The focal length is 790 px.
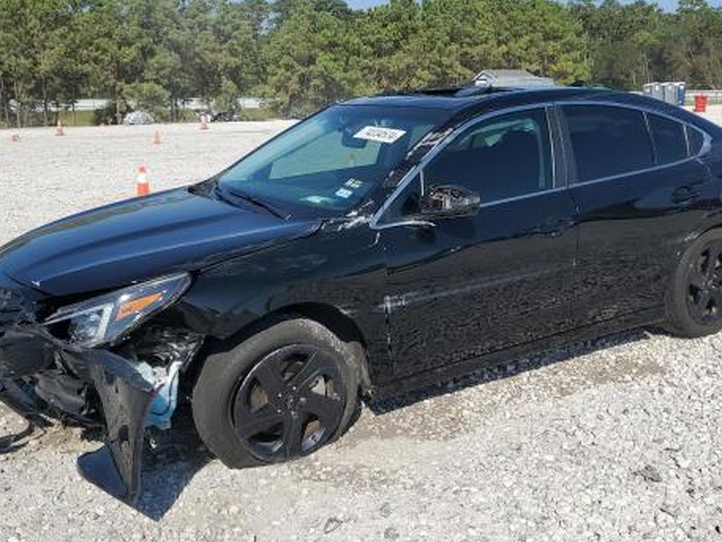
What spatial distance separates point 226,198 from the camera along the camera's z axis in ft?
14.9

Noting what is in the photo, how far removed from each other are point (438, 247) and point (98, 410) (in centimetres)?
181

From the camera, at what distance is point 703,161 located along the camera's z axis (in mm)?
5200

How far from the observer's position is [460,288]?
4.11m

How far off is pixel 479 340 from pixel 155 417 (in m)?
1.76

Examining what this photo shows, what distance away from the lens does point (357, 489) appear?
3.67 meters

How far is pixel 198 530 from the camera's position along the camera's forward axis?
3.38 metres

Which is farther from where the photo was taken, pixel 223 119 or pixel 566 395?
pixel 223 119

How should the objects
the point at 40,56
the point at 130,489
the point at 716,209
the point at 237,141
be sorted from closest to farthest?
the point at 130,489 < the point at 716,209 < the point at 237,141 < the point at 40,56

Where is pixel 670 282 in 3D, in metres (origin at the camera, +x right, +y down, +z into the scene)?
(2.01, 0.07, 5.07)

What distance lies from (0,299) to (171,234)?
0.84 meters

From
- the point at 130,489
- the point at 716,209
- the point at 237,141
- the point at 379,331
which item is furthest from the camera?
the point at 237,141

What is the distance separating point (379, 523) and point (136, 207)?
2.38m

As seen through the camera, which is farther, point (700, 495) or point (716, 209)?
point (716, 209)

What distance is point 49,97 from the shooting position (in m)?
52.3

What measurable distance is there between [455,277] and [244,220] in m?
1.13

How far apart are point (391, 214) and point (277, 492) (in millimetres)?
1455

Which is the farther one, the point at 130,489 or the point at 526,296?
the point at 526,296

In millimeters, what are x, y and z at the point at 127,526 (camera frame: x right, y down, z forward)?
(-1023, 1120, 3424)

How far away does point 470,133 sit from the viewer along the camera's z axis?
4292mm

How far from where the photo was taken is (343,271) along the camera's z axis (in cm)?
377

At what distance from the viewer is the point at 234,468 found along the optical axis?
374 cm

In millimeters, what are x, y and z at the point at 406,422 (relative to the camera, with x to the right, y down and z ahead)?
(252, 835, 4299)
